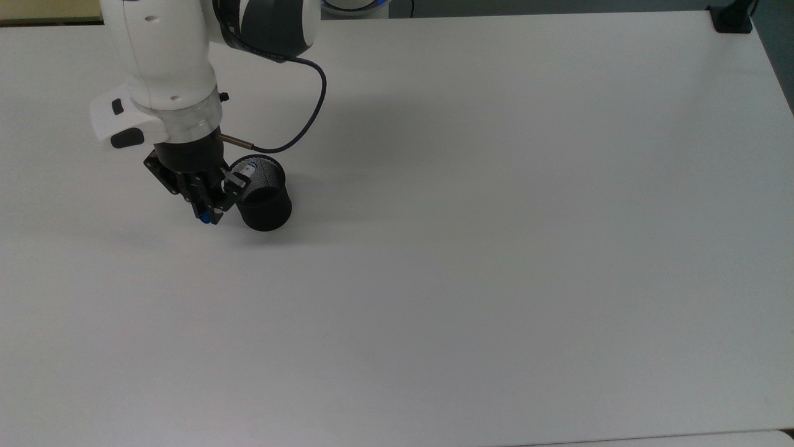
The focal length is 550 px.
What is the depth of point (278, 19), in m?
0.538
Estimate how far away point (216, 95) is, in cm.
58.5
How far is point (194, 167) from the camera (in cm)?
62.9
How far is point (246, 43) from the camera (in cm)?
56.6
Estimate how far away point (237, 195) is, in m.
0.677
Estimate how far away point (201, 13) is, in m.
0.515
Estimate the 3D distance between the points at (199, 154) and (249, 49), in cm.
12.9
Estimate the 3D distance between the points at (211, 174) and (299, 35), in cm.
20.6
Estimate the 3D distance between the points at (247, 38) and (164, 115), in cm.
11.4
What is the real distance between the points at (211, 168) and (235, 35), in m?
0.162
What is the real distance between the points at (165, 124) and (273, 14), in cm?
15.7
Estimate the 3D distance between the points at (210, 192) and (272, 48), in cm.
22.4
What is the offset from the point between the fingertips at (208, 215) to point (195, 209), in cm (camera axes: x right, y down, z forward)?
-1.0, -0.7, -2.3
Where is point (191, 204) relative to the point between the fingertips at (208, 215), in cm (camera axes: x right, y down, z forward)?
-1.3, -1.3, -2.9
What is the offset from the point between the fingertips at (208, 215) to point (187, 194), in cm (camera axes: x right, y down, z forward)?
-1.2, -2.6, -4.7
